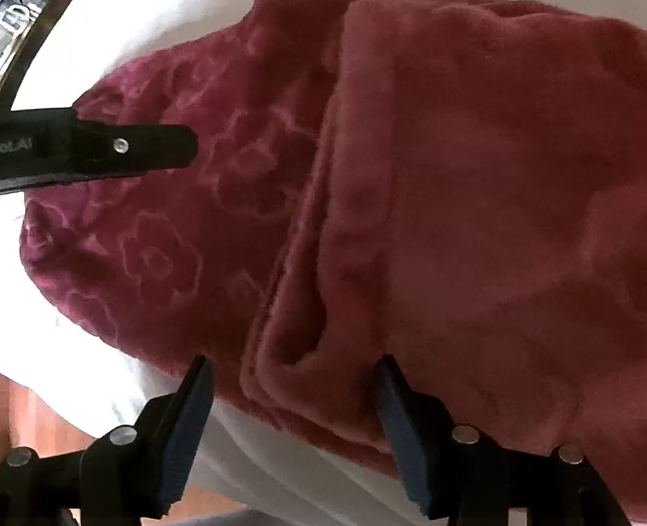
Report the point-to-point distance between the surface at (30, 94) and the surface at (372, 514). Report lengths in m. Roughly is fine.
0.76 meters

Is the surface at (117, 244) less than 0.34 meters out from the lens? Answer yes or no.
Yes.

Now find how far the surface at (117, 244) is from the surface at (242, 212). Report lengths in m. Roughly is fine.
Straight line: 0.12 meters.

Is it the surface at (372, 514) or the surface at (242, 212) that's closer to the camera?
the surface at (372, 514)

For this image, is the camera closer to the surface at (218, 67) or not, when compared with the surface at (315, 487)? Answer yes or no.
No.

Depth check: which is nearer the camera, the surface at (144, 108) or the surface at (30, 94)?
The surface at (144, 108) is nearer the lens.

